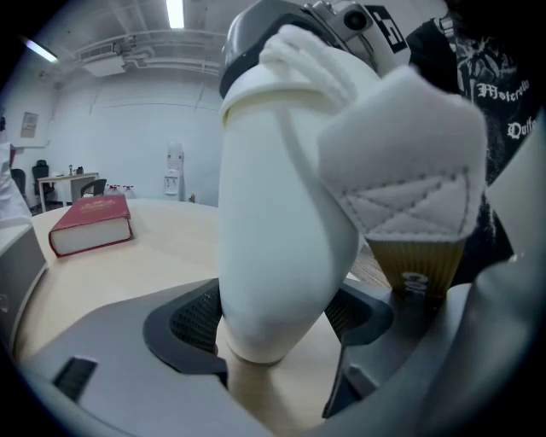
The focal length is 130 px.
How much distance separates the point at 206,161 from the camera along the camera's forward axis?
7.371 ft

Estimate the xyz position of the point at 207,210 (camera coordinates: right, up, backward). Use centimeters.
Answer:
(-25.1, 2.4, -46.4)

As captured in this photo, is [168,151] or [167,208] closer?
[167,208]

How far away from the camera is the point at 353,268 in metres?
1.859

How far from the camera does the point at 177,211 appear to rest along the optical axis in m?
0.389

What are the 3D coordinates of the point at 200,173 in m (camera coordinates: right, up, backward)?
(-1.429, 0.843, -2.264)

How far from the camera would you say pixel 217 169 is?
2.387 m

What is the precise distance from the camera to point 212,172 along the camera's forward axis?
93.10 inches

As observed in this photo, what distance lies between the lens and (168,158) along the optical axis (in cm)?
177.8

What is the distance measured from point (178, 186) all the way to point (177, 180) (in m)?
0.110

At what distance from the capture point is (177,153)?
1845mm

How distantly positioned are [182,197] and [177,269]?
2.674 metres

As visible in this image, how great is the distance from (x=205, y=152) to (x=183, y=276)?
2706 mm

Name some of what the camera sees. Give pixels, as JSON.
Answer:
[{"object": "white travel cup", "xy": [281, 239]}]

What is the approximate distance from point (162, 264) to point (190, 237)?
101mm

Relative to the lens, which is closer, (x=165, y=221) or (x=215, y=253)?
(x=215, y=253)

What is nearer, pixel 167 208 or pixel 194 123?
pixel 167 208

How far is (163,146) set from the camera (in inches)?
70.88
